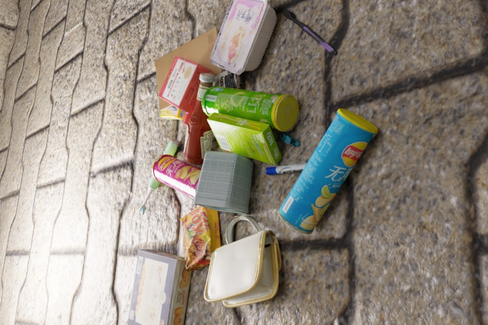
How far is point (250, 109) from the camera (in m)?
1.053
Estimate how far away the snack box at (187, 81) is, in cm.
128.1
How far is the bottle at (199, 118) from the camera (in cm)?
120.5
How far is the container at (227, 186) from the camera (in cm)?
108.5
